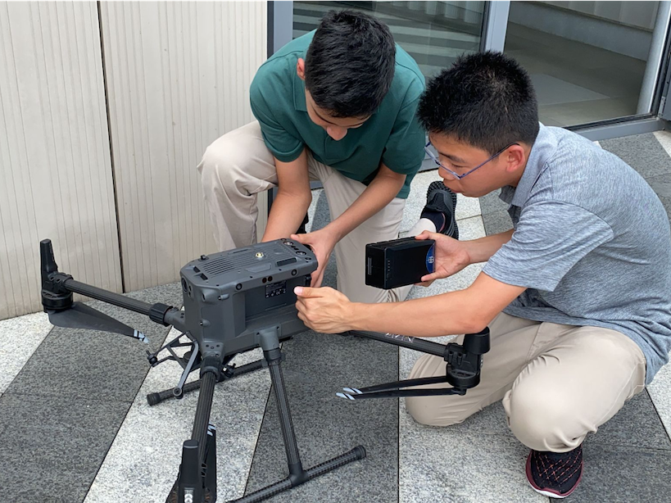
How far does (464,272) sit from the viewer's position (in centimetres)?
258

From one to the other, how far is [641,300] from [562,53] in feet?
8.41

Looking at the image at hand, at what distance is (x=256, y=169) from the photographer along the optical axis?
6.62ft

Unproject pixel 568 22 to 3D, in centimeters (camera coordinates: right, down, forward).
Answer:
(121, -119, 377)

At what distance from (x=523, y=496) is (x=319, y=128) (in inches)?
39.8

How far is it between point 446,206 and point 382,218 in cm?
31

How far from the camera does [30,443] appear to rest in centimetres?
167

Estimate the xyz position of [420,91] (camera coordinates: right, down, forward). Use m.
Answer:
(0.22, -0.41, 1.86)

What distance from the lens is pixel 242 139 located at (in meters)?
2.02

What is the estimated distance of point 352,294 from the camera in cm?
229

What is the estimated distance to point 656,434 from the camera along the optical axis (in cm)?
180

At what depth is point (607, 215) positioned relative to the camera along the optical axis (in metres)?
1.42

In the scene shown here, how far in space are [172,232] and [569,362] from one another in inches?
52.8

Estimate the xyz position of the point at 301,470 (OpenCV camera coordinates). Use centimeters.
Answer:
(-7, 47, 154)

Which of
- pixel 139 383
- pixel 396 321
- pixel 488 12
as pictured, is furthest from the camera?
pixel 488 12

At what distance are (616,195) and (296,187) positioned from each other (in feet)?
2.85

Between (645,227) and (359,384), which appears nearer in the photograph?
(645,227)

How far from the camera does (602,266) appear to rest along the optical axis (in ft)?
5.12

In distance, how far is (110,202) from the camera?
2196mm

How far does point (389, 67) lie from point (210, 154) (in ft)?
2.10

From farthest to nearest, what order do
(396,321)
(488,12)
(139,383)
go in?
(488,12) → (139,383) → (396,321)

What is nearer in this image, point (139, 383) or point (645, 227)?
point (645, 227)
